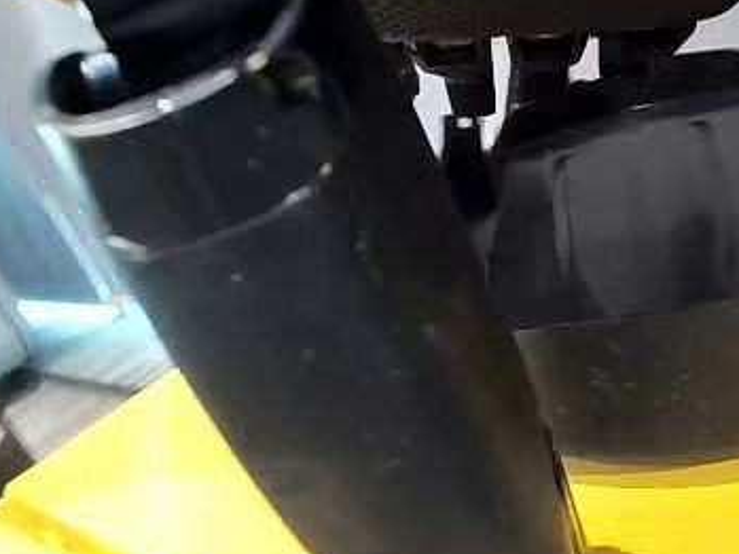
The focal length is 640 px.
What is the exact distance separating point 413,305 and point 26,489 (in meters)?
0.26

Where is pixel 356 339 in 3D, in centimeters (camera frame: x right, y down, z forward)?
(-0.1, 0.6, 6.0)

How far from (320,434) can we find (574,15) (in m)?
0.05

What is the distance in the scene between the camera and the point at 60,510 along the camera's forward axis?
0.25m

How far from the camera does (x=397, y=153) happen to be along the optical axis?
0.195 feet

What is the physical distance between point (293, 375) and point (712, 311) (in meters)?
0.08

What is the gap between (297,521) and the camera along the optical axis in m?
0.07

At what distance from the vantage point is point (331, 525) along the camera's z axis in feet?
0.23

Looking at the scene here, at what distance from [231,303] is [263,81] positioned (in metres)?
0.02

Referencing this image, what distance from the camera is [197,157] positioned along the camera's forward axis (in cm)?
5.3

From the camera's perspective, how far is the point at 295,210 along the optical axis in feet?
0.18

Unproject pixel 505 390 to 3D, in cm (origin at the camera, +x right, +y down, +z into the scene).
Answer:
(1.5, 1.3, 7.0)

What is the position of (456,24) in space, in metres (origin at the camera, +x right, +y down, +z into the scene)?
(0.010, -0.029, 0.073)

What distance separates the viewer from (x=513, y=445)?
0.07 m

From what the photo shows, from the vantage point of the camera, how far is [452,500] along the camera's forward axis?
0.07 m

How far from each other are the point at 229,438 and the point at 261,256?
0.070 ft

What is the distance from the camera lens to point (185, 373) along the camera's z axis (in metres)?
0.06

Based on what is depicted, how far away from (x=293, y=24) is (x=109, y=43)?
1.6cm
